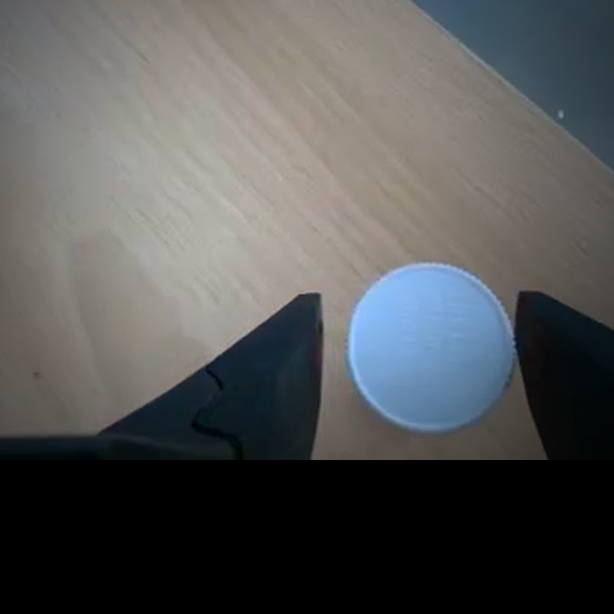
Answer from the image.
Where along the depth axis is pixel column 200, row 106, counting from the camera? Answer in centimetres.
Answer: 17.8 centimeters
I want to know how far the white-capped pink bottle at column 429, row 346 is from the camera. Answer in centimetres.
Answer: 9.0 centimeters
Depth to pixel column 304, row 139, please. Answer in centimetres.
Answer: 17.0 centimeters
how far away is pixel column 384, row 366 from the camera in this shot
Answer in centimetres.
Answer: 9.0 centimeters
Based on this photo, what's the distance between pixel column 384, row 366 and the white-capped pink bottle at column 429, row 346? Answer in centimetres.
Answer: 0.8 centimeters
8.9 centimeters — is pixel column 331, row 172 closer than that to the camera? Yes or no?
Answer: no
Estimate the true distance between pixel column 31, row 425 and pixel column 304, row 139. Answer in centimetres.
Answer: 10.4 centimeters
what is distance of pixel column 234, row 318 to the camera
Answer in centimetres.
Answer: 15.8 centimeters
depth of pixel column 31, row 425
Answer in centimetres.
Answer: 15.7 centimeters
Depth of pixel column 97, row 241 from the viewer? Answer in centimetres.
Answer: 16.9 centimeters
